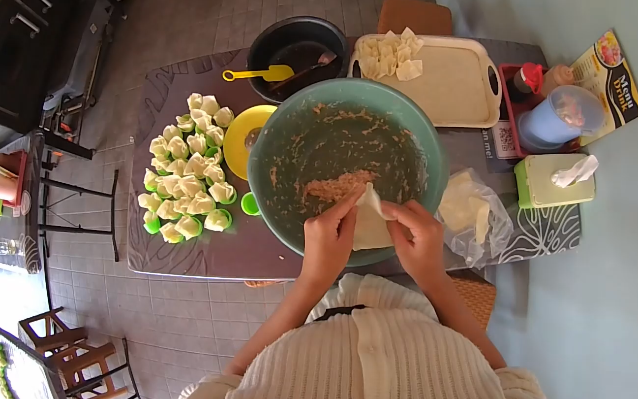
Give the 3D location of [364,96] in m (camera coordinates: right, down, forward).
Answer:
(0.089, -0.205, 0.575)

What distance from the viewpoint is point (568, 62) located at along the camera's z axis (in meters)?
0.541

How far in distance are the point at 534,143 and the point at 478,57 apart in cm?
27.2

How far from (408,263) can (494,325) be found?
112.7 centimetres

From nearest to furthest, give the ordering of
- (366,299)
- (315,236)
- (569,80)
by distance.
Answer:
(315,236) → (366,299) → (569,80)

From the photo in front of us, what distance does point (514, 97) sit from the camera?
607mm

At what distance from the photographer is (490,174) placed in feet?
2.052

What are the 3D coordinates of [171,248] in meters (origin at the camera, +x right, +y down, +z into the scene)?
(-0.371, 0.126, 0.689)

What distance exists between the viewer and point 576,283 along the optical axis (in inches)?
23.74

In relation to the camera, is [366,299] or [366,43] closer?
[366,299]

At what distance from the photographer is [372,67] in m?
0.671

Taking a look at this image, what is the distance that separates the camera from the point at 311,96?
1.859ft

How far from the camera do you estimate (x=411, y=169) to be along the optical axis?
0.619 meters

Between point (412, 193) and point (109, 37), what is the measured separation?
247.5cm

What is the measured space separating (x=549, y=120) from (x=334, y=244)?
604mm

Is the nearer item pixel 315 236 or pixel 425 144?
pixel 315 236

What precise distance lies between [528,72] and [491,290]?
2.186 ft

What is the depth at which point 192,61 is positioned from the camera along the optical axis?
759 mm

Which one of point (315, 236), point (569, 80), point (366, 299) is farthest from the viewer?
point (569, 80)

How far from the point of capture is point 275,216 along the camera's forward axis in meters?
0.538

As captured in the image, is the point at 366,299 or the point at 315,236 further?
the point at 366,299

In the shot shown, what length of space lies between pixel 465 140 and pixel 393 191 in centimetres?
22.0

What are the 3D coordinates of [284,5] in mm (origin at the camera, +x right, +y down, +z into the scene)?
(-236, -1191, 1585)
